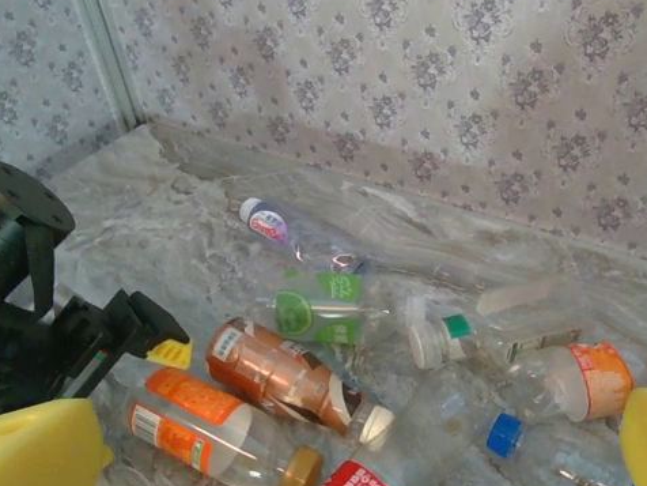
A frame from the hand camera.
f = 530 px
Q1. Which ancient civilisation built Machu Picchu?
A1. The Inca

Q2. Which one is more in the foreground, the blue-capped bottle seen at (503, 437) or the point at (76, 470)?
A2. The point at (76, 470).

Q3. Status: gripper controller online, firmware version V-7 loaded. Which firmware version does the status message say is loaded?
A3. V-7

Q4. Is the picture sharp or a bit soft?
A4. The picture is a bit soft and grainy, with fairly dull lighting.

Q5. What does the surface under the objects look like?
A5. It is a greyish surface with a marbled, streaky pattern.

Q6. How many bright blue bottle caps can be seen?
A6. One

